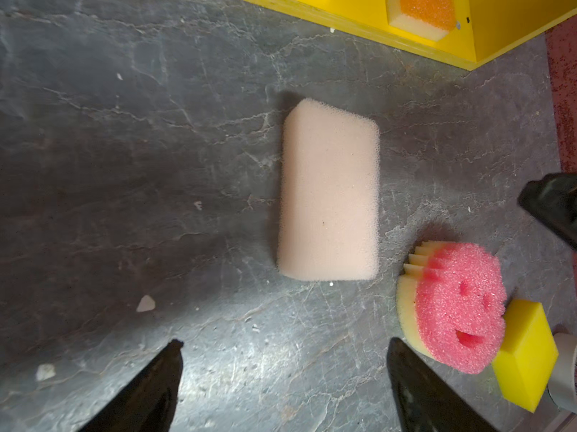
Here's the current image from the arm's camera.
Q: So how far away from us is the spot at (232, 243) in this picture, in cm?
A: About 15.9 cm
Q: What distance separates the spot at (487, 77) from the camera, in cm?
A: About 32.1 cm
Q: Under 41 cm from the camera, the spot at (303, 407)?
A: Yes
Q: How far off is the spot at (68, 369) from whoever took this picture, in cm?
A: About 11.9 cm
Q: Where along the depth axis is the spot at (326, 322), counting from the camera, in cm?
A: About 18.7 cm
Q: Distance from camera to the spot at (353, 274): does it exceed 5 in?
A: Yes
